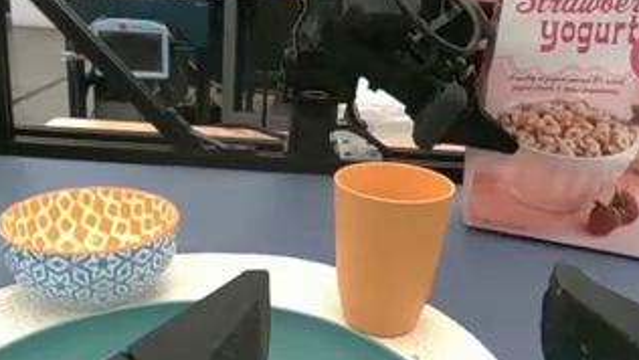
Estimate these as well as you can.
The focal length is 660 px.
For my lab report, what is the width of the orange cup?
Maybe 68 millimetres.

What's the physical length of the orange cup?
114 millimetres or so.

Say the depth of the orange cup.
Around 406 millimetres.

